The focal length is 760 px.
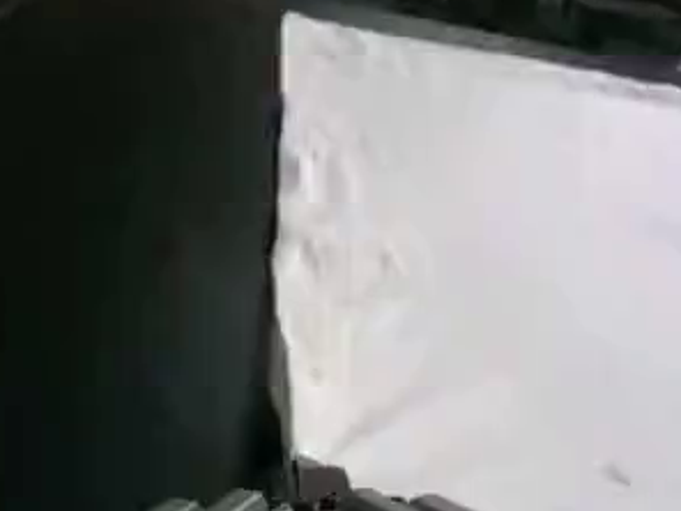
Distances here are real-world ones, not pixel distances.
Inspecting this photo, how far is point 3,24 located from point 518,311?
0.392 meters

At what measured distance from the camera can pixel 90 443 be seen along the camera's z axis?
0.240 metres

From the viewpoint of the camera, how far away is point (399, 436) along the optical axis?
0.895ft

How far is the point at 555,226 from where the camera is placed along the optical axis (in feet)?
1.363

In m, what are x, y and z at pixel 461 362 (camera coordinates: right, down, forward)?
(0.048, 0.044, 0.313)

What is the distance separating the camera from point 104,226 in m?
0.340

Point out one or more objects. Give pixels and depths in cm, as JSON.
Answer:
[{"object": "T-shirt", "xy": [631, 263], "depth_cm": 39.9}]

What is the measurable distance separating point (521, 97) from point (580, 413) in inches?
11.90

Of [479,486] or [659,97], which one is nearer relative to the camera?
[479,486]

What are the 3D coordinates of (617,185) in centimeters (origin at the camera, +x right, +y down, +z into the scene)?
(16.1, -4.0, 46.8)

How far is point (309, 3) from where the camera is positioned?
0.654 m

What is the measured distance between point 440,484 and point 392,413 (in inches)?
1.33

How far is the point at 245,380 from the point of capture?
280 mm

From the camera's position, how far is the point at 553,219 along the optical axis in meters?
0.422

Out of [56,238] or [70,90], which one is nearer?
[56,238]

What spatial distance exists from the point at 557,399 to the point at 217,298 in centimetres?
14.2

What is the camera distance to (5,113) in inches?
15.99

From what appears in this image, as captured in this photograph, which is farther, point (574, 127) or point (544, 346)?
point (574, 127)
